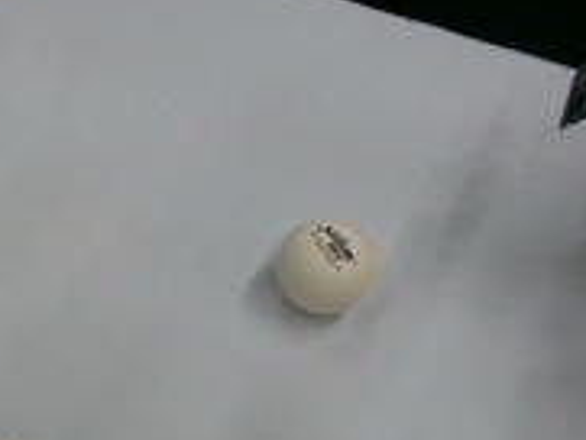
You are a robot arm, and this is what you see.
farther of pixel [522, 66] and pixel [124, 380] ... pixel [522, 66]
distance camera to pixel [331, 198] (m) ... 0.357
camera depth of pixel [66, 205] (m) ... 0.328
